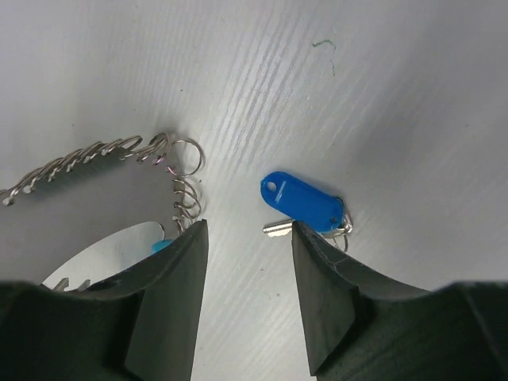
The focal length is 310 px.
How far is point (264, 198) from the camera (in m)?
0.178
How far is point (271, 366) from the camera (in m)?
0.235
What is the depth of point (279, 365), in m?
0.232
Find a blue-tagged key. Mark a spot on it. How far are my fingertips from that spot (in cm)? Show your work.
Where the fingertips would meet: pixel (250, 226), depth ≈ 14.9 cm
Blue-tagged key: pixel (305, 202), depth ≈ 16.9 cm
Ahead = object depth - fingertip depth = 16.9 - 14.9 = 2.0 cm
Right of the fingertips ≈ 3.0 cm
Down from the fingertips ≈ -1.1 cm
Straight-line distance = sqrt(ahead^2 + right^2 + down^2) = sqrt(2.0^2 + 3.0^2 + (-1.1)^2) = 3.8 cm
